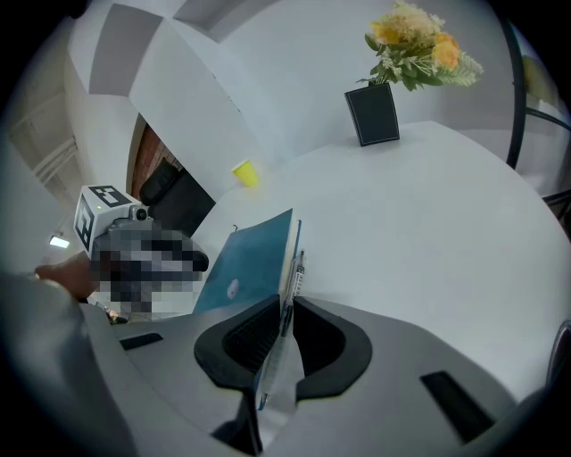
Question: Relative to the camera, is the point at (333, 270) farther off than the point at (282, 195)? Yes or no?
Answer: No

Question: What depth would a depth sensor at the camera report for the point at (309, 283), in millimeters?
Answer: I'd estimate 121 mm.

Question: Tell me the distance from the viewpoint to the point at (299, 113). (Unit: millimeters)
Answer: The camera is 430 mm from the point at (299, 113).

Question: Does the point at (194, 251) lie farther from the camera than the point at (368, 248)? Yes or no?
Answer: Yes

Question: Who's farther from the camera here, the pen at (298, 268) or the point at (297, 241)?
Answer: The more distant is the point at (297, 241).

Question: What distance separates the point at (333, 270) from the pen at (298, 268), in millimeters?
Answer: Estimated: 34 mm.

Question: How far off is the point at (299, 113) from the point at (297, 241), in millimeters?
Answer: It comes to 544 mm.

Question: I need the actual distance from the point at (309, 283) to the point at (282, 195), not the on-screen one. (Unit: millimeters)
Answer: About 190 mm, straight-line.

